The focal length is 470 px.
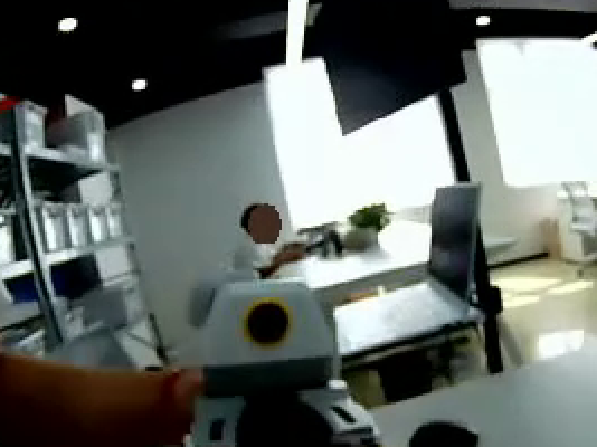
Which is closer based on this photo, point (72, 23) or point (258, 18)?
point (72, 23)

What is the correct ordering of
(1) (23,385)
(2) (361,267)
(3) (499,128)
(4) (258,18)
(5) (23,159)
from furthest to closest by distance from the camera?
(3) (499,128), (4) (258,18), (2) (361,267), (5) (23,159), (1) (23,385)

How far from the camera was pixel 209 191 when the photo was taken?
4479 mm

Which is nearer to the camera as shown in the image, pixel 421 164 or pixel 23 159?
pixel 23 159

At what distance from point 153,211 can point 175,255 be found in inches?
19.40

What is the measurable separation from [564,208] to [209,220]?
353.0cm

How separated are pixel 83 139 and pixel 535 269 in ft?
13.832

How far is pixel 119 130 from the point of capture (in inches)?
178.28

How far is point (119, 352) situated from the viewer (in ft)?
5.693

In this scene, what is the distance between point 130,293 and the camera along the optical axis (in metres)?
3.029

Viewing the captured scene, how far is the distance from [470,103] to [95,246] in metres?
3.850

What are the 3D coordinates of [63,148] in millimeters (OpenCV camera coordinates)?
(-1412, -505, 2601)

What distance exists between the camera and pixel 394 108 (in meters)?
0.935

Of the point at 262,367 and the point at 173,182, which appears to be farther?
the point at 173,182

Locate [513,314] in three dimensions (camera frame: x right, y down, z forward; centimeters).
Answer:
(161.8, 65.3, 328.1)

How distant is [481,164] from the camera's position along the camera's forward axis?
15.222ft

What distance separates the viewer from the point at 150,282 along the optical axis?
4446mm

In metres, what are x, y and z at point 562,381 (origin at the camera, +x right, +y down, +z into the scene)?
(0.441, 0.254, 0.676)

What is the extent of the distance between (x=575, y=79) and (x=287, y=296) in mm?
5653

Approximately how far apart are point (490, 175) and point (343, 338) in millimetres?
4252

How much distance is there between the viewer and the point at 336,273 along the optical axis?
249.1 centimetres

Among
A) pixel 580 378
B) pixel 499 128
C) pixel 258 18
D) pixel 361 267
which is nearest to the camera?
pixel 580 378

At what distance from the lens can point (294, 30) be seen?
3.602 meters
